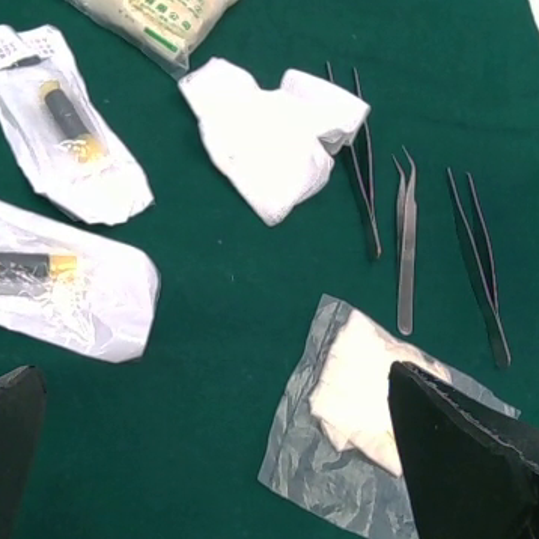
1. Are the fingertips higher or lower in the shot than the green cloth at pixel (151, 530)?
The fingertips are higher in the shot.
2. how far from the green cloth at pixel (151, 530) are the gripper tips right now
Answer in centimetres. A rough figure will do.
The fingertips are 11 cm from the green cloth at pixel (151, 530).
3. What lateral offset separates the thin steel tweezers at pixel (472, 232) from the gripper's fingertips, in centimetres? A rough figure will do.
15 cm to the right to line up with the thin steel tweezers at pixel (472, 232).
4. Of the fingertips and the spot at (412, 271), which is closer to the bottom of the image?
The fingertips are nearer the bottom of the image than the spot at (412, 271).
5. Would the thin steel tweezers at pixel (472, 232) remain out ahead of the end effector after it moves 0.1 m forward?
yep
